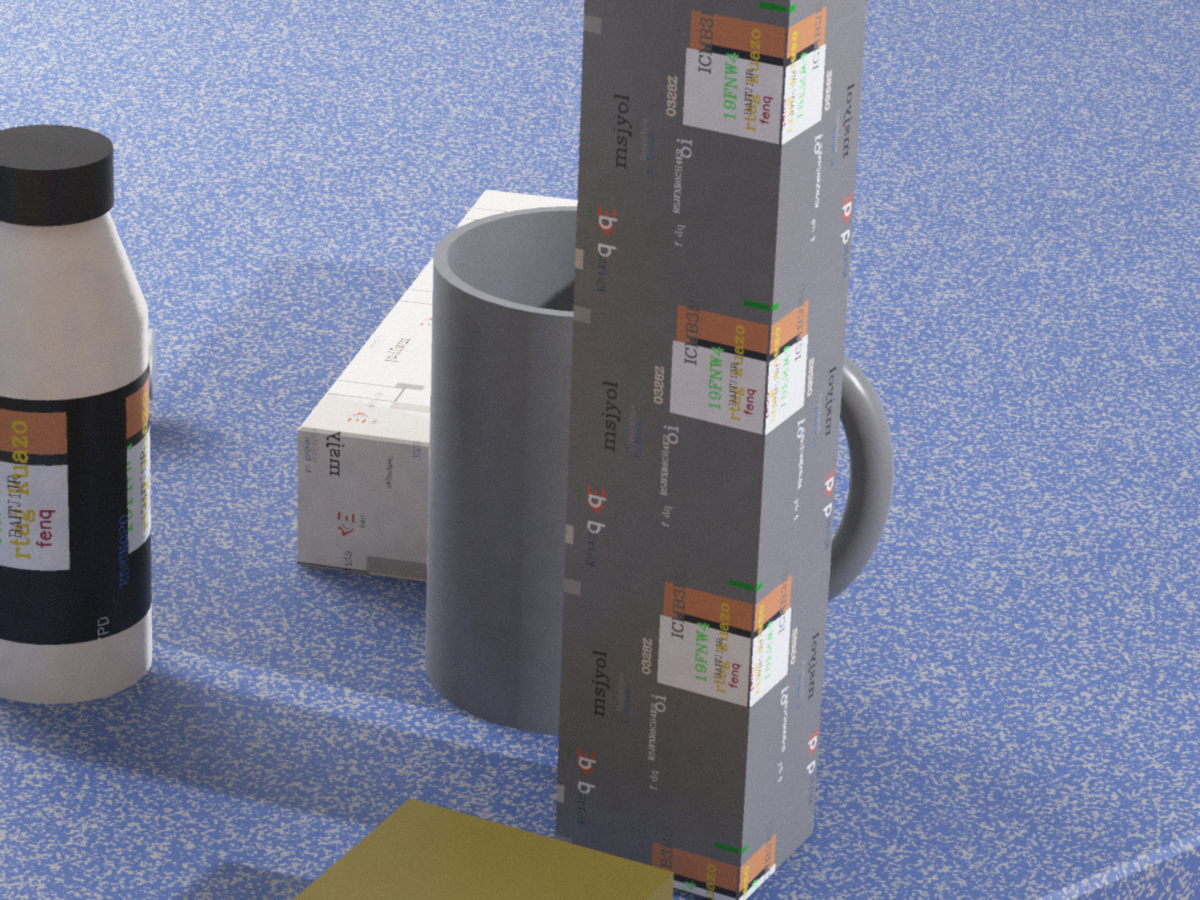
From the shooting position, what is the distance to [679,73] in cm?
74.4

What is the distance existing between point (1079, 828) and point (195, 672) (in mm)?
207

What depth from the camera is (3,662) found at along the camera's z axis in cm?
87.8

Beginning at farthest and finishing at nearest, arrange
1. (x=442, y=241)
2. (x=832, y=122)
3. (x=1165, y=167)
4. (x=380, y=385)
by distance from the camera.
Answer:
(x=1165, y=167)
(x=380, y=385)
(x=442, y=241)
(x=832, y=122)

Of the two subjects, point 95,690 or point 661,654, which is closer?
point 661,654

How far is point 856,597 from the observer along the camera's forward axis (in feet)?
3.103

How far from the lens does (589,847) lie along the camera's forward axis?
82.0 cm

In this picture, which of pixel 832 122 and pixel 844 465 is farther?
pixel 844 465

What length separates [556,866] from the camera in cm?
77.2

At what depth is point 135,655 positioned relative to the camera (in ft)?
2.914

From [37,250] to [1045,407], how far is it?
1.074 ft

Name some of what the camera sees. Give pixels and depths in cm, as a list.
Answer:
- bottle [70, 426]: 85.4 cm

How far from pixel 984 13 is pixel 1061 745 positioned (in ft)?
1.833

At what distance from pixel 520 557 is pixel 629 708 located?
2.71 inches

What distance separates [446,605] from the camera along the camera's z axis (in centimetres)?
88.0

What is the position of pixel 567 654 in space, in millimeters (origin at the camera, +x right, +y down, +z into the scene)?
(-7, 43, 805)

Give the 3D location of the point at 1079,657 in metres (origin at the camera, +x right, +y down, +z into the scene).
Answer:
(0.114, 0.049, 0.920)

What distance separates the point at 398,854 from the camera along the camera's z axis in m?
0.774
